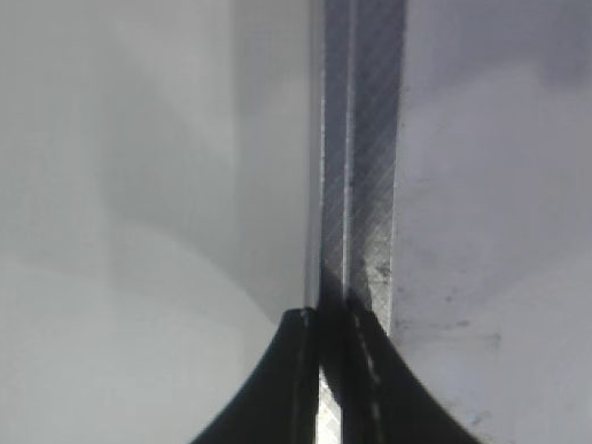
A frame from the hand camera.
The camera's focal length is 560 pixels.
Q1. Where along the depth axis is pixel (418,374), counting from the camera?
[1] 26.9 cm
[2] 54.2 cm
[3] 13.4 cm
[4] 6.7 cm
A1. [3]

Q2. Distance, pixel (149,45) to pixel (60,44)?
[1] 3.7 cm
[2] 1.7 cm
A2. [2]

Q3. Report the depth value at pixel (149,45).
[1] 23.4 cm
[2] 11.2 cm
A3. [2]

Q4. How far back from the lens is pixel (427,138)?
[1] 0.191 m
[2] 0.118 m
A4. [2]

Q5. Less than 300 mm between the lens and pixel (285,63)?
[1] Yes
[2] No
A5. [1]

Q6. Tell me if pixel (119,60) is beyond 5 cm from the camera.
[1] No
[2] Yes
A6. [2]

